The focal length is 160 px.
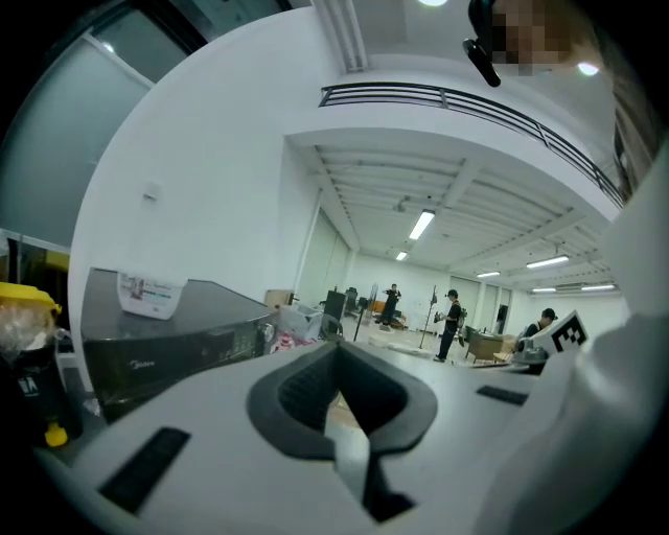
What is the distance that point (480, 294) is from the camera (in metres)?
4.271

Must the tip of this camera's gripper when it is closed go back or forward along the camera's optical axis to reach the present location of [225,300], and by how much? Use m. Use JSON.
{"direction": "forward", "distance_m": 0.394}

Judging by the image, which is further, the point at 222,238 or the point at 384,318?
the point at 384,318

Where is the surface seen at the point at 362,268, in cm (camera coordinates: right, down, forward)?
(84.3, 4.1, 484.2)

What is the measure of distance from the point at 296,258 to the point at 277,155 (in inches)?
52.84

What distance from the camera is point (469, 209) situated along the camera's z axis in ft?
6.525

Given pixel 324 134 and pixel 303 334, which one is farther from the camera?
pixel 303 334

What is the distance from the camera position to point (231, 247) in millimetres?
1178

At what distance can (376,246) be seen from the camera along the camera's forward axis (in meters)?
4.498

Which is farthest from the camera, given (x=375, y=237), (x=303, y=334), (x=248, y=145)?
(x=375, y=237)

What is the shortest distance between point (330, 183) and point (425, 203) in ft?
5.309

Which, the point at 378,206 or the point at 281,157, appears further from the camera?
the point at 378,206

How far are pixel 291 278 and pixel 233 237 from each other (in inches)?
43.99

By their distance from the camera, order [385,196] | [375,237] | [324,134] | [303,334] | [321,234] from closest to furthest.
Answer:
1. [324,134]
2. [303,334]
3. [385,196]
4. [321,234]
5. [375,237]

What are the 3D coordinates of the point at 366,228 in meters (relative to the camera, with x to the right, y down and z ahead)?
(0.860, -1.058, 4.214)

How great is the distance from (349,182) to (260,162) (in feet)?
5.134

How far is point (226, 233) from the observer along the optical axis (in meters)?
1.098

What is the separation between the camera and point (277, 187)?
1519mm

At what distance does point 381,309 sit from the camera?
4.576 m

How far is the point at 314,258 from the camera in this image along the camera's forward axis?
310.2 cm

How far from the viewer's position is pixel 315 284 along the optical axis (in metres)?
3.392

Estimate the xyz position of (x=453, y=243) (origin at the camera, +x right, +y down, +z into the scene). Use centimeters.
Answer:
(297.9, -57.5, 341.9)

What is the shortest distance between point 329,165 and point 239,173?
1.458m

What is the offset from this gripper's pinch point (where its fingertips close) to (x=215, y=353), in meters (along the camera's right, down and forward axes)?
(-0.296, 0.157, 0.189)

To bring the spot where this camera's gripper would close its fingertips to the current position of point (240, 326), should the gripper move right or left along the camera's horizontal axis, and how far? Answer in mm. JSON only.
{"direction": "left", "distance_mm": 266}

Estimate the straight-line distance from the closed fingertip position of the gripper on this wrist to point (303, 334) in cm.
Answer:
179.3

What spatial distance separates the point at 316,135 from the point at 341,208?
195.3 cm
